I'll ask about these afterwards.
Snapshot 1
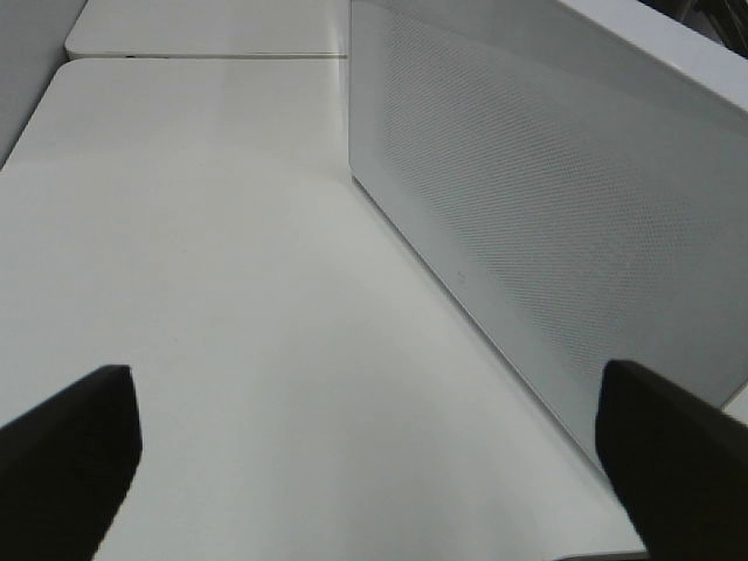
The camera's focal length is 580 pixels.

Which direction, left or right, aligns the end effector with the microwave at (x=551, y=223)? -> right
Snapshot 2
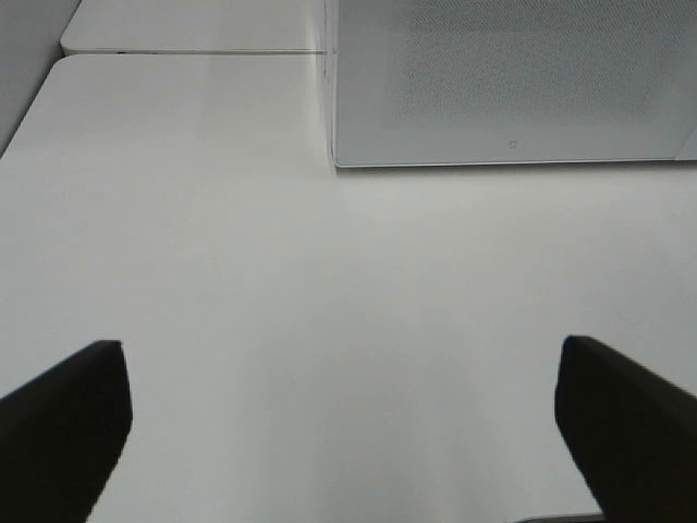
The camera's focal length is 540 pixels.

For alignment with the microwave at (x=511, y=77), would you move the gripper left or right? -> right
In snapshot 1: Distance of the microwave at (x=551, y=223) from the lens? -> about 31.2 centimetres
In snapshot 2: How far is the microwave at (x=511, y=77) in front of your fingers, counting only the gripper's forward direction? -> about 37.2 centimetres
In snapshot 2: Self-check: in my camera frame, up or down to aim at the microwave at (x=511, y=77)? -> up
